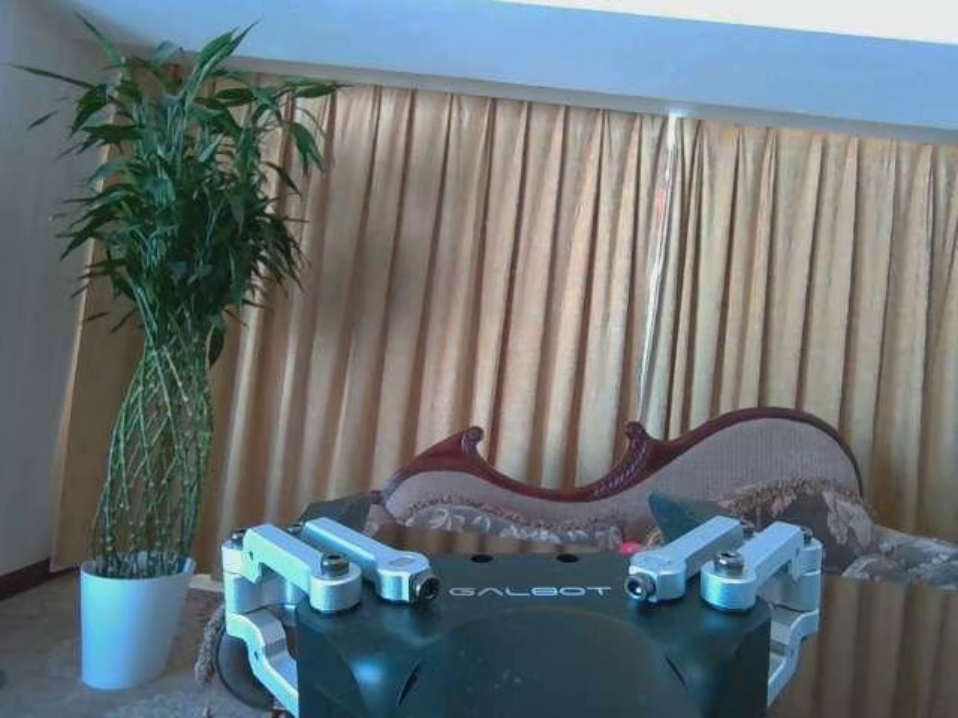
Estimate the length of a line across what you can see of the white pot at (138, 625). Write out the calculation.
True size: about 33.7 cm
Opposite edges: (138, 579), (138, 684)
Size in the image = 684 - 579 = 105 px
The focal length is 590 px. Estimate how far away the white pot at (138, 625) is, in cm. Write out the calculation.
Depth = focal length * true size / size in the image = 590 * 33.7 / 105 = 189.4 cm
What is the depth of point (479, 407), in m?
2.603
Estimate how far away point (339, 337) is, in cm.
263.0
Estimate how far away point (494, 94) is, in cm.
263.3
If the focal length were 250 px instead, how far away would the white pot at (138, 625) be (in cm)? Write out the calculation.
Depth = focal length * true size / size in the image = 250 * 33.7 / 105 = 80.2 cm
